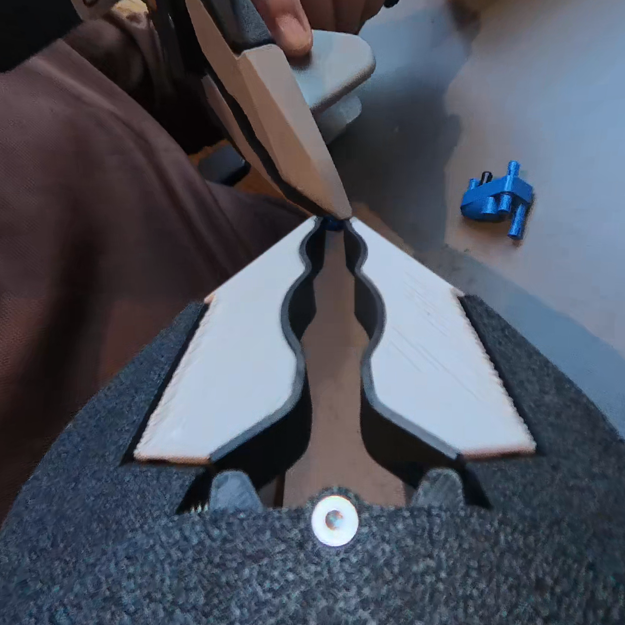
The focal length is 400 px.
The camera depth at pixel <220, 596> is 50 millimetres.
The camera is separated from pixel <489, 108> by 195 millimetres.
Weighing pixel <167, 146> against pixel <316, 39> for camera distance, the nearer is pixel <316, 39>.
